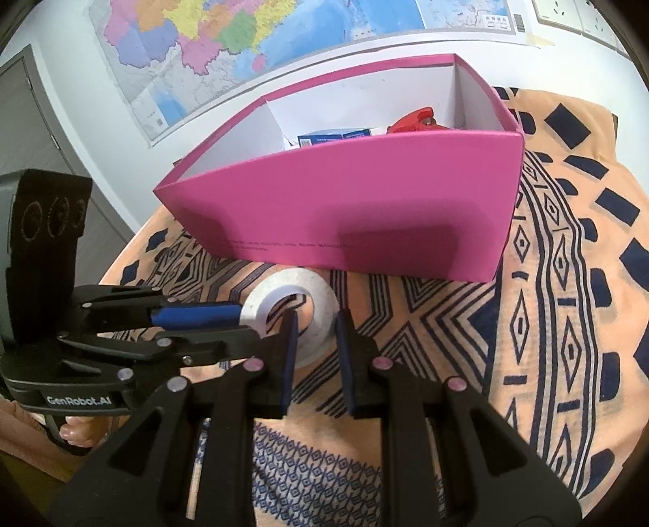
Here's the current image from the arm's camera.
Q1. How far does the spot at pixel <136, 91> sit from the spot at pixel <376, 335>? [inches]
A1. 31.6 inches

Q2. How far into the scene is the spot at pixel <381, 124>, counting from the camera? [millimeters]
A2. 306 millimeters

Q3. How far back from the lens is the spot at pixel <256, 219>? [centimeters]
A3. 18.0 centimeters

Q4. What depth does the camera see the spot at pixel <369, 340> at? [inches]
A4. 3.8 inches

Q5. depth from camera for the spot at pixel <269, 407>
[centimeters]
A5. 6.6 centimeters

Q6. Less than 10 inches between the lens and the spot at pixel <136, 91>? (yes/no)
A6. no

